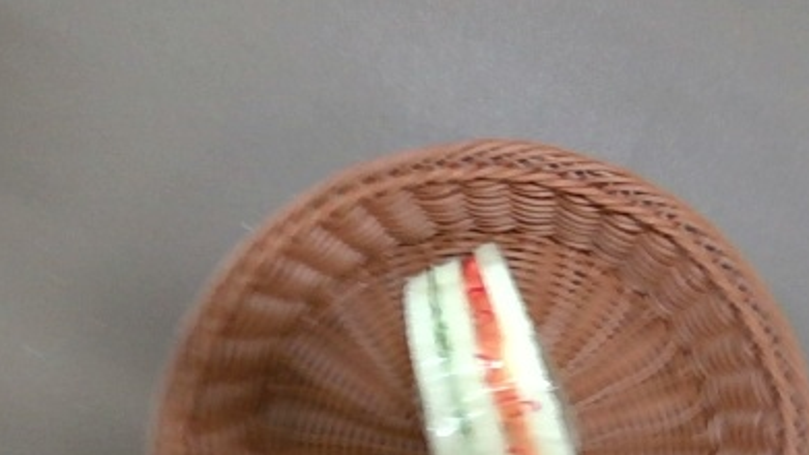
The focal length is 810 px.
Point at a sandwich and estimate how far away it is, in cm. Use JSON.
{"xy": [497, 418], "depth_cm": 30.6}
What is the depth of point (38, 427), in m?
0.403
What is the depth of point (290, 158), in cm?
39.4
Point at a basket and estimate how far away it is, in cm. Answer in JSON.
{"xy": [290, 418], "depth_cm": 39.1}
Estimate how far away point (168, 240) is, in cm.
39.7
